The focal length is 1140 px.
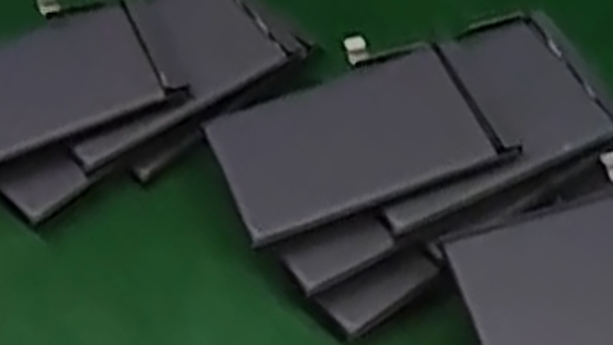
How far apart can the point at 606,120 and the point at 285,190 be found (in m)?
0.071

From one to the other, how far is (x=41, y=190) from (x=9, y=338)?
3.4 cm

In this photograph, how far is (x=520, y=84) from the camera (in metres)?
0.243

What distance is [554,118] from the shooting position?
0.237 m

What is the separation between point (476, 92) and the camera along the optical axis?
0.788 ft

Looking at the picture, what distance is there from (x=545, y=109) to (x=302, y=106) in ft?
0.168

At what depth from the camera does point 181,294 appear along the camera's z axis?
24.2 cm

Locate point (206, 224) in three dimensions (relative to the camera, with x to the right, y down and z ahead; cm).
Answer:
(-2.2, 1.2, 25.5)

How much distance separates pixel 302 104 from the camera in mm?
243

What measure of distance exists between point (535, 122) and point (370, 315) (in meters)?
0.053

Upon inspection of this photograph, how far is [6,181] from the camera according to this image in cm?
25.0

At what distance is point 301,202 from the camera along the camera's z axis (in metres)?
0.228

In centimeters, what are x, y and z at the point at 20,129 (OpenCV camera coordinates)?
(-6.3, -0.9, 25.1)

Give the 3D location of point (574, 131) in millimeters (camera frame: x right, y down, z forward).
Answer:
(56, -9, 237)

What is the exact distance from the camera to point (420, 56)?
0.809 ft

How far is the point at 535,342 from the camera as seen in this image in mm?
196

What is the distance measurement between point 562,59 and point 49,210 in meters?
0.118
